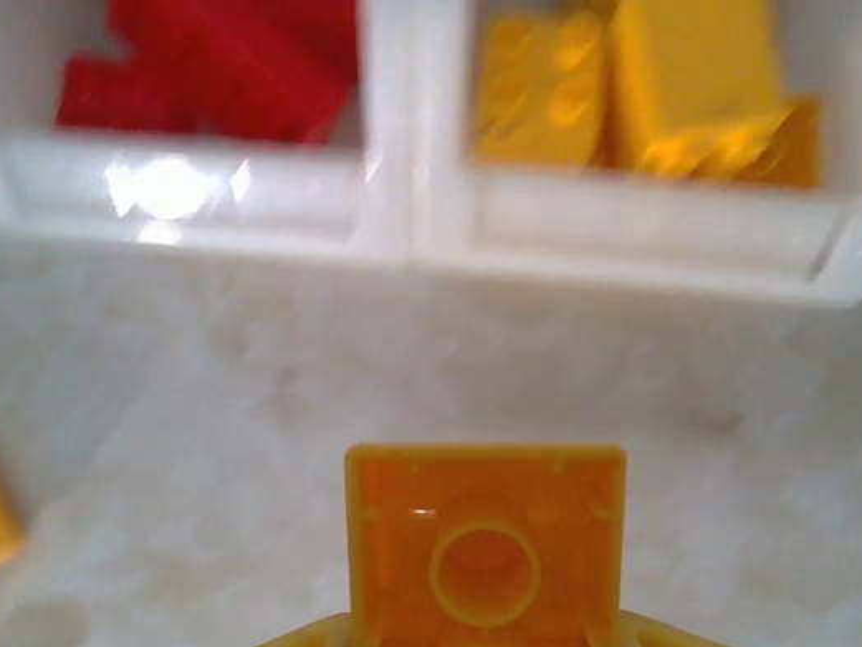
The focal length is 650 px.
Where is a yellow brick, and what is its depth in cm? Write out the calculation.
Position in the image: (699, 100)
Edges: (614, 89), (779, 84)
Span in pixels = √((779 − 614)² + (89 − 84)²) = 165 px
Physical span ≈ 3.8 cm
Depth = focal length × physical span ÷ span in pixels = 650 × 3.8 ÷ 165 = 15.0 cm
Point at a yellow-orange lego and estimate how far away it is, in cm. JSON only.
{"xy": [545, 83], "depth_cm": 16.6}
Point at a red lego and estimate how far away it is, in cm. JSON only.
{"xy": [106, 95], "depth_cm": 18.8}
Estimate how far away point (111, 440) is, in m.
0.20
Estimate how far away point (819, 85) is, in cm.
18.2
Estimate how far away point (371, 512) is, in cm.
7.8
